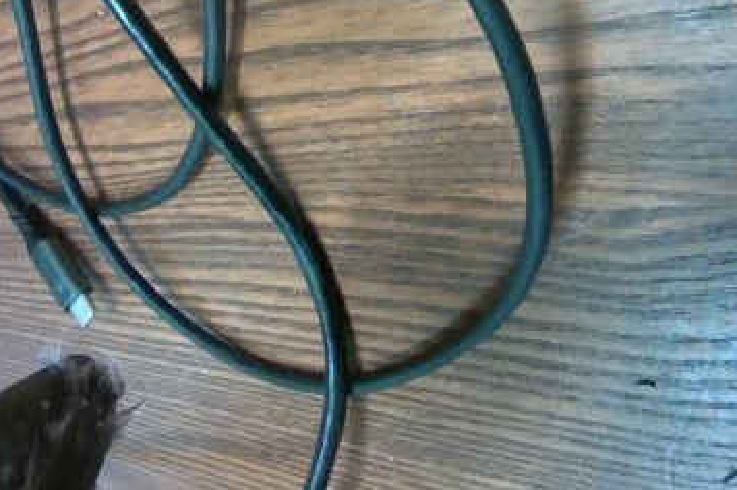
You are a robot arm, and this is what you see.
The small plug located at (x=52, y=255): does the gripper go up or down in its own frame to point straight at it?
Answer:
It's down in the gripper's frame.
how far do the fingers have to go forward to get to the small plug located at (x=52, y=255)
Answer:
The small plug located at (x=52, y=255): 0.093 m.
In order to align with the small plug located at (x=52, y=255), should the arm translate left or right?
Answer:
My answer: left.
